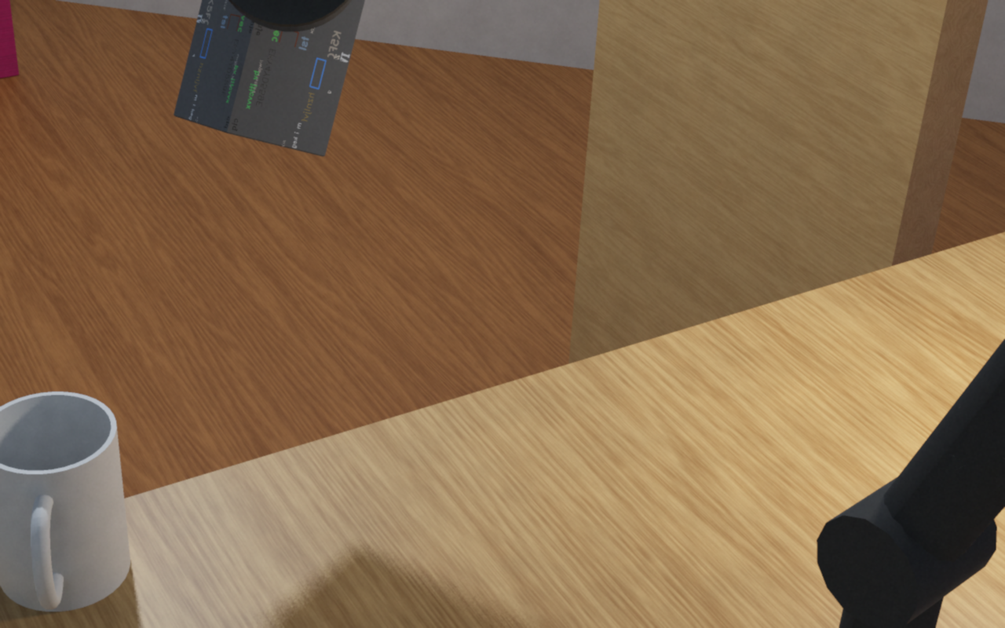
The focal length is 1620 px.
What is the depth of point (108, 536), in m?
0.92
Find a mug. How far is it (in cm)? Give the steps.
Pixel: (60, 502)
Edge pixels: (65, 392), (65, 610)
Apparent size = 610 - 392 = 218 px
True size: about 12.5 cm
Distance = focal length * true size / apparent size = 1620 * 12.5 / 218 = 92.9 cm
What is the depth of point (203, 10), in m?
0.97
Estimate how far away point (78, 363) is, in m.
2.73
